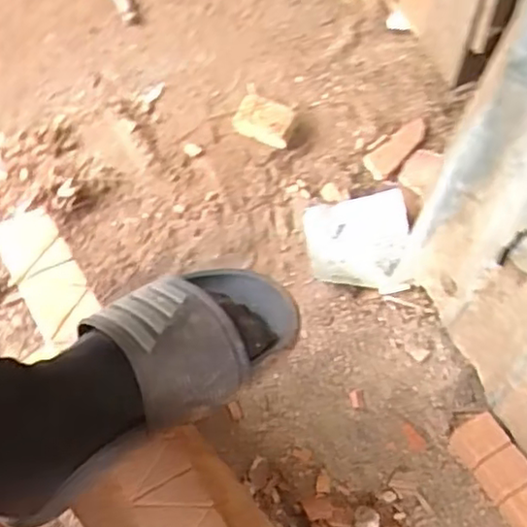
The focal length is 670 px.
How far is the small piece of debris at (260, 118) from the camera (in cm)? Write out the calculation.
Endpoints: (233, 116), (289, 138)
Actual size ≈ 7.3 cm
Apparent size = √((289 − 233)² + (138 − 116)²) = 60 px
Distance from the camera = focal length × actual size ÷ apparent size = 670 × 7.3 ÷ 60 = 81.5 cm
